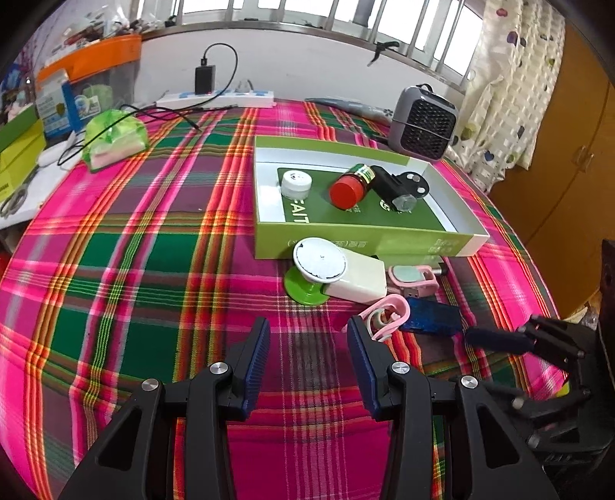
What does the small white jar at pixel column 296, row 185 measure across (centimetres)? Approx. 2.7 centimetres.
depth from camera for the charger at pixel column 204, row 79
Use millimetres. Approx. 344 millimetres.
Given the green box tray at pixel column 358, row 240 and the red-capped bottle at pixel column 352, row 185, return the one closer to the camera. The green box tray.
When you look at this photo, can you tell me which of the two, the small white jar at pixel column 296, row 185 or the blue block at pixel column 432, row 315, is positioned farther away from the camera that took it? The small white jar.
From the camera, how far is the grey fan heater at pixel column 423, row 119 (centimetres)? Approx. 30.4 centimetres.
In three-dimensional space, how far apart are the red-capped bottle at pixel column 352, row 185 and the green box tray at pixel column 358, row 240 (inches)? Approx. 2.5 inches.
